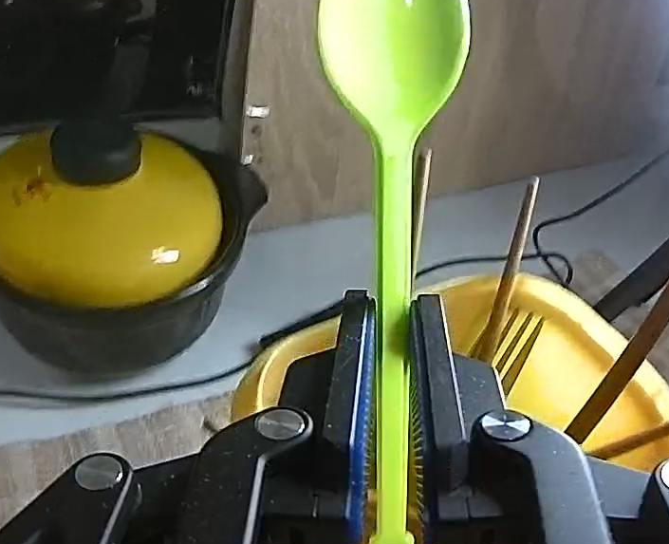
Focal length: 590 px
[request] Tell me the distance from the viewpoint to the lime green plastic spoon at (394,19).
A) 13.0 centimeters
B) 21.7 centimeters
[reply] A
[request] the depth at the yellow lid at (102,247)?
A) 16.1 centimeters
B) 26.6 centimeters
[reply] B
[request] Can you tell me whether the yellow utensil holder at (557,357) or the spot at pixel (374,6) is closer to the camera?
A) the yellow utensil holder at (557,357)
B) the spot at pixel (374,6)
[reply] B
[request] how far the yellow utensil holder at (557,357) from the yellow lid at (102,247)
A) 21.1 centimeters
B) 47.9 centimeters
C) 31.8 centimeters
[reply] A
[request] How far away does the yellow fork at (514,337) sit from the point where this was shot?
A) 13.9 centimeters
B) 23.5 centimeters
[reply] B
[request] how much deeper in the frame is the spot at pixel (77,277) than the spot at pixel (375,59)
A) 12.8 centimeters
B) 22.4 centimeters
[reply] A
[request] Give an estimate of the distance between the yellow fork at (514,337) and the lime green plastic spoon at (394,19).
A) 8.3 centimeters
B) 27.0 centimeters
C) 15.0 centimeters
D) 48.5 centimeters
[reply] C
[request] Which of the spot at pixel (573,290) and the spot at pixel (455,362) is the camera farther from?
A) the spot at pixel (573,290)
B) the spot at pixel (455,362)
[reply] A
